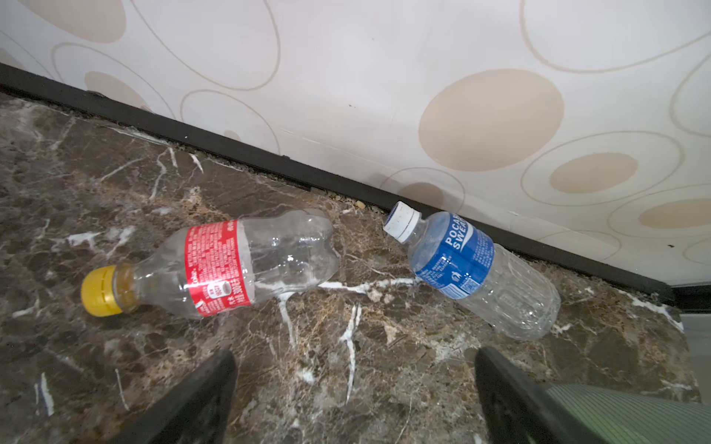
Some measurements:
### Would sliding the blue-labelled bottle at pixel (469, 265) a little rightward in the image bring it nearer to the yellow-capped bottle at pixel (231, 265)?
no

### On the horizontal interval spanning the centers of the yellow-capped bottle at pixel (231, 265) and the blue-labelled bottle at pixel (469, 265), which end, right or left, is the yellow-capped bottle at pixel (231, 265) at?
left

